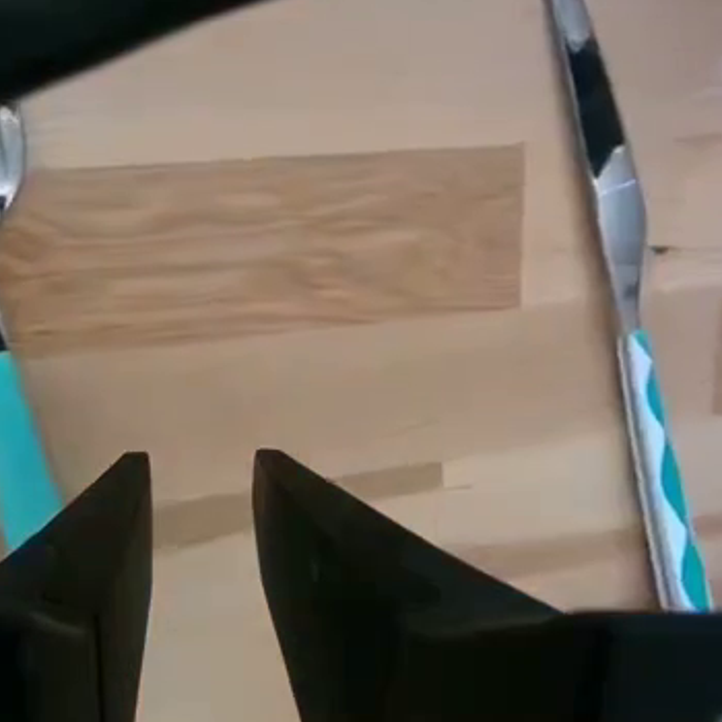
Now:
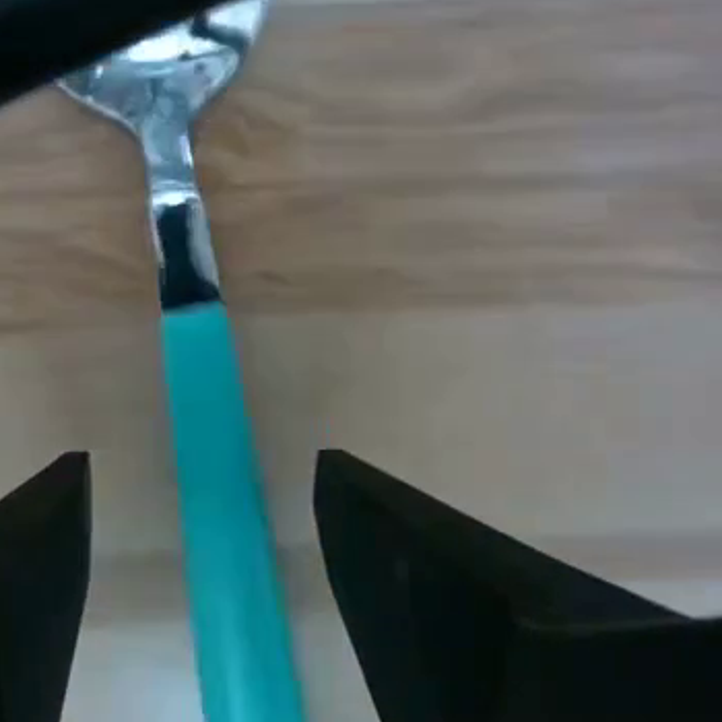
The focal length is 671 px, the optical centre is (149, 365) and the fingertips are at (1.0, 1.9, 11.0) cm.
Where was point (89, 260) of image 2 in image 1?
out of view
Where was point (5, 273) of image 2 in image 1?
out of view
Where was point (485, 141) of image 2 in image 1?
[167, 244]
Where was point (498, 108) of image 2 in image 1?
[171, 225]
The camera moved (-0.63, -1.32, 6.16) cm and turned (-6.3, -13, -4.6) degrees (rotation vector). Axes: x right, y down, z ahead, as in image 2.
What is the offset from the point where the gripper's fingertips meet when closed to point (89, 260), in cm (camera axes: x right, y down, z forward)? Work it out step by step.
In image 1: out of view, so can't triangulate
Estimated depth ≈ 11.3 cm
Right of the camera = (x - centre x) × depth / focal length = (89 - 149) × 11.3 / 671 = -1.0 cm
Down from the camera = (y - centre y) × depth / focal length = (260 - 365) × 11.3 / 671 = -1.8 cm
From the fingertips = (right, down, depth) - fingertips = (-1.0, -1.8, 11.3) - (1.0, 1.9, 11.0) = (-2.0, -3.7, 0.3) cm
Between the fingers? no
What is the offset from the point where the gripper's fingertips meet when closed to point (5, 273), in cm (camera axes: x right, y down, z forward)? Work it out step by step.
In image 1: out of view, so can't triangulate
Estimated depth ≈ 11.4 cm
Right of the camera = (x - centre x) × depth / focal length = (5 - 149) × 11.4 / 671 = -2.4 cm
Down from the camera = (y - centre y) × depth / focal length = (273 - 365) × 11.4 / 671 = -1.6 cm
From the fingertips = (right, down, depth) - fingertips = (-2.4, -1.6, 11.4) - (1.0, 1.9, 11.0) = (-3.4, -3.5, 0.4) cm
Between the fingers? no
